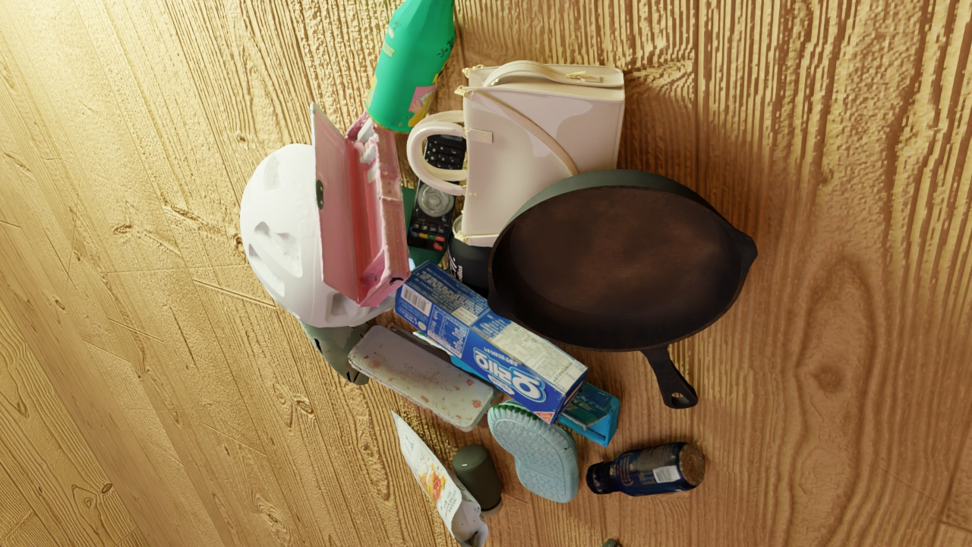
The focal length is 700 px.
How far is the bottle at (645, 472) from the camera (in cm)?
86.1
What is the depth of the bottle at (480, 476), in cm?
108.3
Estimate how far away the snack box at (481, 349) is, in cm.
76.4
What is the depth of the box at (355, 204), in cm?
78.6
